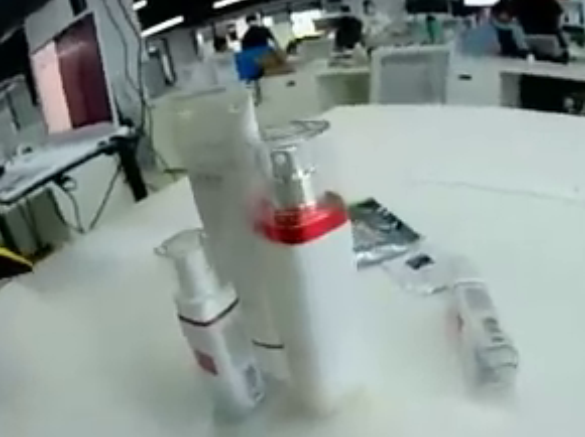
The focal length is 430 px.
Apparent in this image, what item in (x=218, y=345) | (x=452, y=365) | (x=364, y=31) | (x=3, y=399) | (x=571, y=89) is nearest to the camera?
(x=218, y=345)

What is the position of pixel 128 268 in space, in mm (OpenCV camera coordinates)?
(-201, 58, 491)

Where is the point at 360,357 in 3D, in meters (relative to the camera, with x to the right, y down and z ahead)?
(0.041, 0.081, 0.239)

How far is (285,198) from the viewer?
0.195 meters

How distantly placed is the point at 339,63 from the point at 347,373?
113.70 inches

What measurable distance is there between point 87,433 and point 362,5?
5.561 meters

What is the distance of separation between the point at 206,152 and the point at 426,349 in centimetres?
19.5

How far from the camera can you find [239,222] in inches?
9.00

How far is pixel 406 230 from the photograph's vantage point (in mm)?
434

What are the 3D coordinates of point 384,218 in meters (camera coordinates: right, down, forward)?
(0.103, -0.002, 0.469)

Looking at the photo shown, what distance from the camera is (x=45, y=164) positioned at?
68.6cm

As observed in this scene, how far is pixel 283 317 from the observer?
217mm

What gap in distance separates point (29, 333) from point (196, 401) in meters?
0.258

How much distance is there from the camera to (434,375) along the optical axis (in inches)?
9.95

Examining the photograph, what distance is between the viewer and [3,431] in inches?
10.01

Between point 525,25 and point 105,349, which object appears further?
point 525,25

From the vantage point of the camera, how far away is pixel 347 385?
235 mm

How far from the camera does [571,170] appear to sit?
1.796 feet

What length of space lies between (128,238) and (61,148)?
348 mm

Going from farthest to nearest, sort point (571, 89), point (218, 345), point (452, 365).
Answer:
point (571, 89) > point (452, 365) > point (218, 345)

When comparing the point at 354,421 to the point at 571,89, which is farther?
the point at 571,89

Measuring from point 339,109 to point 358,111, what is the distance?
95 millimetres
